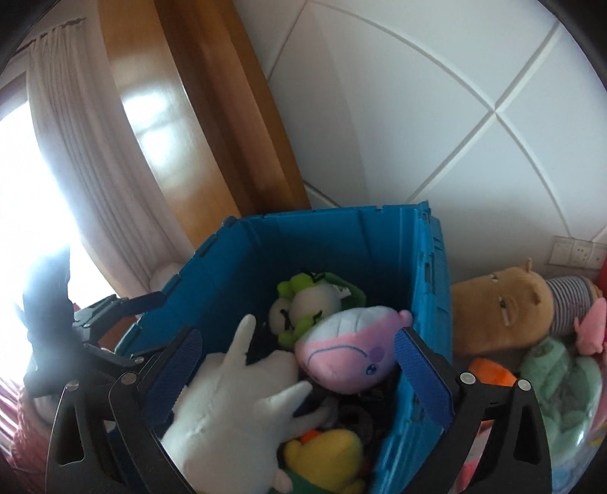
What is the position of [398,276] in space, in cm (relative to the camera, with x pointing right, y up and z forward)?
(19.0, -3.4, 42.1)

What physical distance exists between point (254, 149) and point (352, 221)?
0.247m

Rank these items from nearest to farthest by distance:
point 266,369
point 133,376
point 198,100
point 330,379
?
point 133,376 → point 330,379 → point 266,369 → point 198,100

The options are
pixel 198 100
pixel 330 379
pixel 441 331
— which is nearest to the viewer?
pixel 441 331

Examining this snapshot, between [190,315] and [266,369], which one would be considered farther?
[190,315]

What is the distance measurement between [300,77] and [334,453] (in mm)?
620

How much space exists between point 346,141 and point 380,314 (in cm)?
35.6

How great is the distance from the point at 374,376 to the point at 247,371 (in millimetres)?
161

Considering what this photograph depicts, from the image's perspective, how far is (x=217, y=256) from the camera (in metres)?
0.447

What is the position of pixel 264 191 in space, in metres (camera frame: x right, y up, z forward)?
(-0.078, 0.148, 0.502)

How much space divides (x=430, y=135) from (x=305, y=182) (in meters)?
0.317

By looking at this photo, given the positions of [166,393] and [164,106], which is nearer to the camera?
[166,393]

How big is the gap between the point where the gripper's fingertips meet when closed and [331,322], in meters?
0.177

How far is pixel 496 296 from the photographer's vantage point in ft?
0.991

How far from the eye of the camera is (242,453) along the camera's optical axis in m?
0.175

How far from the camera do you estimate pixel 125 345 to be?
0.270m

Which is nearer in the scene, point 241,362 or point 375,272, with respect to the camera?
point 241,362

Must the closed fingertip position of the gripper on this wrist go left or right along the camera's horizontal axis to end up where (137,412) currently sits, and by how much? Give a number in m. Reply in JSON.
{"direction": "left", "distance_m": 0.052}

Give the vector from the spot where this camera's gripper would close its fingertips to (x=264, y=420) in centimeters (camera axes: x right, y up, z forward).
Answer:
(-4.0, -14.0, 8.0)

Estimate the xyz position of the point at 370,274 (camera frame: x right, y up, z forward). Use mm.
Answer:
(139, -32, 444)

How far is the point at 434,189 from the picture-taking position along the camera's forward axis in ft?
1.356

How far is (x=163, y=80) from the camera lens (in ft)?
1.090

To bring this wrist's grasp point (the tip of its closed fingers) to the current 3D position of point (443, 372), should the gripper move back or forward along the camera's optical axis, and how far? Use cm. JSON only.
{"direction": "back", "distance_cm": 6.1}

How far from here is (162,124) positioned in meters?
0.423

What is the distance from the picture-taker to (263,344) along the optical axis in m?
0.499

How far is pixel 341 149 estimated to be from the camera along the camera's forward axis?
460 millimetres

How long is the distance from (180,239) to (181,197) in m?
0.616
